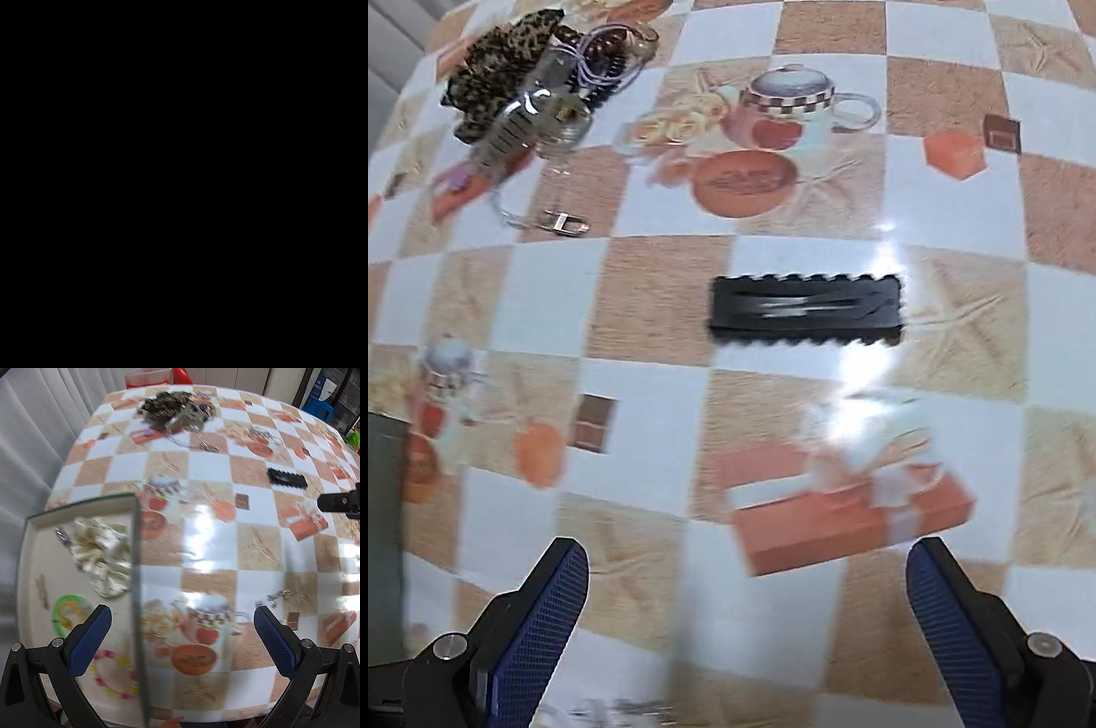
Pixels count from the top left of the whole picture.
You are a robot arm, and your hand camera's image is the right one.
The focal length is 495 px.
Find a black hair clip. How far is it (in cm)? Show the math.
Location: (806, 312)
Endpoints: (708, 309), (901, 309)
Span in the image = 901 - 708 = 193 px
Actual span ≈ 7.9 cm
Distance = focal length * actual span / span in the image = 495 * 7.9 / 193 = 20.3 cm
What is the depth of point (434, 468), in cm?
24.3
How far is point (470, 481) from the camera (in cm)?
23.4
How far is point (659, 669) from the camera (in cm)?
19.5
